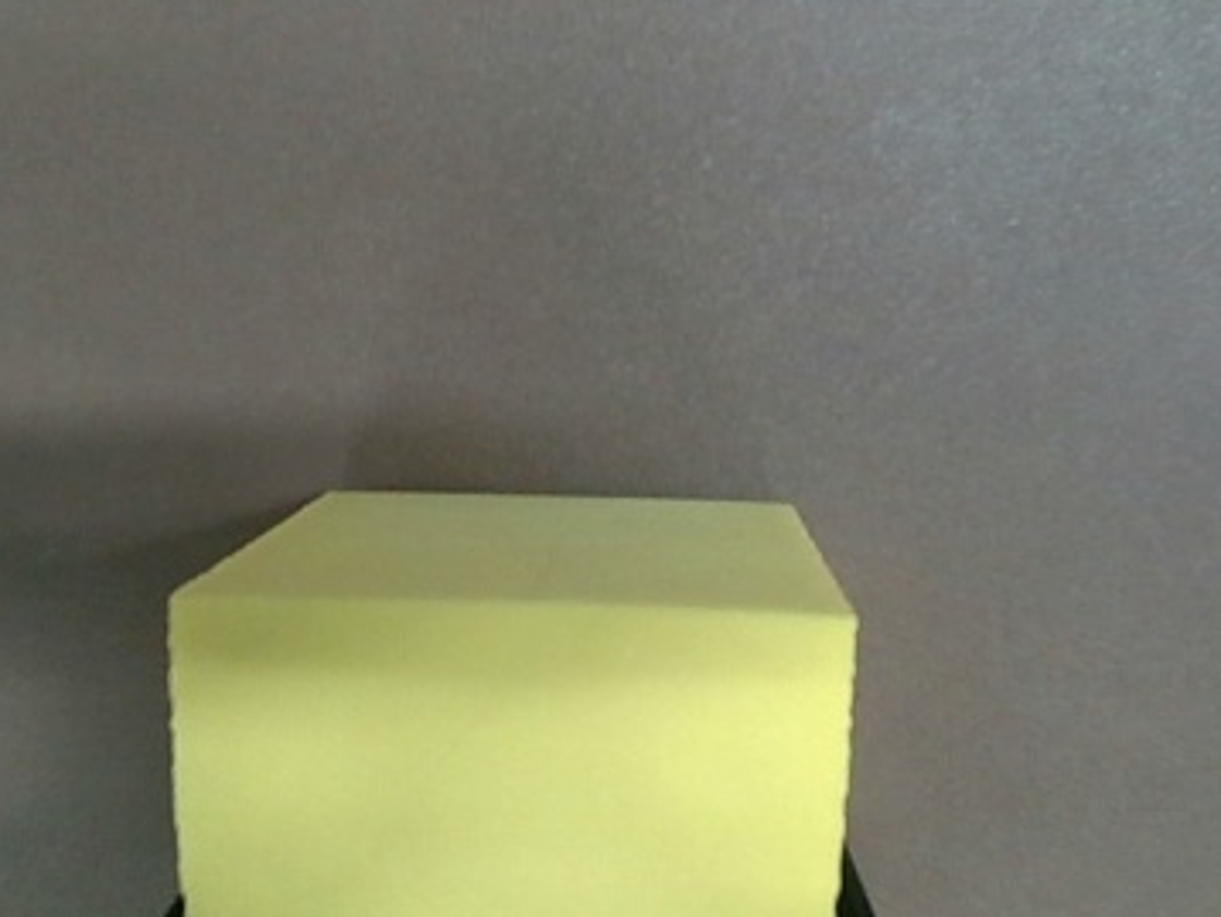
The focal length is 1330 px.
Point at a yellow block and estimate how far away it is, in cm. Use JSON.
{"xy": [509, 748], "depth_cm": 11.6}
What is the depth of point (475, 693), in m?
0.115
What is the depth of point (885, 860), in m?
0.187
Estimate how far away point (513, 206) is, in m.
0.179
